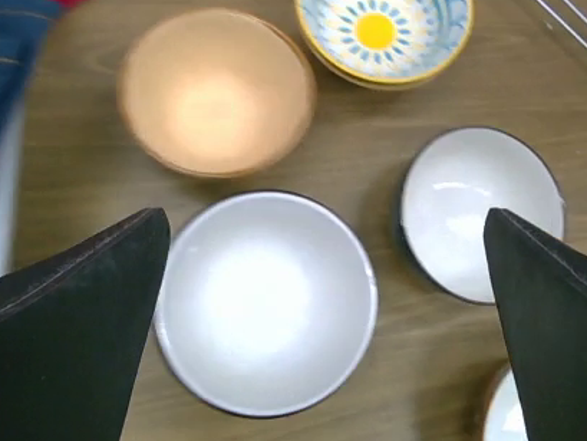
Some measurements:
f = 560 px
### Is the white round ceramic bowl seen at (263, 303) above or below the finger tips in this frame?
below

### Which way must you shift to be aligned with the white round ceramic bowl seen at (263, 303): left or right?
left

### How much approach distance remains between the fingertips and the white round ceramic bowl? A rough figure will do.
71 millimetres

